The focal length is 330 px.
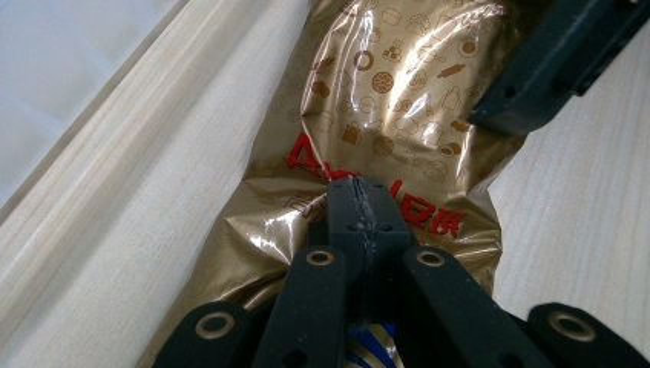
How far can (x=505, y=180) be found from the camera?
0.421 feet

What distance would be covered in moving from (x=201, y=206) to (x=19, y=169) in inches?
2.29

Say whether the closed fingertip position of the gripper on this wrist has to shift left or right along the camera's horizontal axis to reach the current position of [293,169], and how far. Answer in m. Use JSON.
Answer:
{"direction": "left", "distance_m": 0.019}

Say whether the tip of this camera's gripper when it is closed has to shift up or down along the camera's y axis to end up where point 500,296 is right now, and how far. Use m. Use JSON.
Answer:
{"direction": "down", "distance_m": 0.032}

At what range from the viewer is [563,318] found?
0.056 meters

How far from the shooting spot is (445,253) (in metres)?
0.065

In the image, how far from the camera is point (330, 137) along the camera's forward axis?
9.3cm

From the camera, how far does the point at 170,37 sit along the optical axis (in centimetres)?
13.4

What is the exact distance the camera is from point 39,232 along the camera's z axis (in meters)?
0.109

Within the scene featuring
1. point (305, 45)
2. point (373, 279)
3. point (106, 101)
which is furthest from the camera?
point (106, 101)

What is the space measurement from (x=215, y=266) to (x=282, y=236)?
0.019m

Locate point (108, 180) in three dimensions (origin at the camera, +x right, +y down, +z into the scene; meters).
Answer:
(-0.076, -0.001, 0.116)

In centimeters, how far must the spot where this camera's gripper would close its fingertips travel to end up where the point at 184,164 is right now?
6.2

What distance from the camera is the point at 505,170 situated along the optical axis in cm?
12.9

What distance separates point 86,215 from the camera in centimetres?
11.2

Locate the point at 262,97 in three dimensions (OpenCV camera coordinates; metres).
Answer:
(-0.024, -0.034, 0.130)

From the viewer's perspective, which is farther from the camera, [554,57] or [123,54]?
[123,54]

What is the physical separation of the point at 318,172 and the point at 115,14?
114 millimetres

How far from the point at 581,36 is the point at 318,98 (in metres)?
0.071

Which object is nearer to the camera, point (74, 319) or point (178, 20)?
point (74, 319)

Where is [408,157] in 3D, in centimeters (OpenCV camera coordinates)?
(2.3, -0.7, 9.1)

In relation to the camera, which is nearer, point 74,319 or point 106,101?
point 74,319

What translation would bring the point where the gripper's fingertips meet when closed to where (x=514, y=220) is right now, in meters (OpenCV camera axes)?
(0.061, 0.006, 0.011)

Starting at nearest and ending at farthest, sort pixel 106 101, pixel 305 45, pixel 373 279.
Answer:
1. pixel 373 279
2. pixel 305 45
3. pixel 106 101

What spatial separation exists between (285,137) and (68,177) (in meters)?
0.081

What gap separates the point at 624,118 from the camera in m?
0.141

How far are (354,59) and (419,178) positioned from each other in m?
0.037
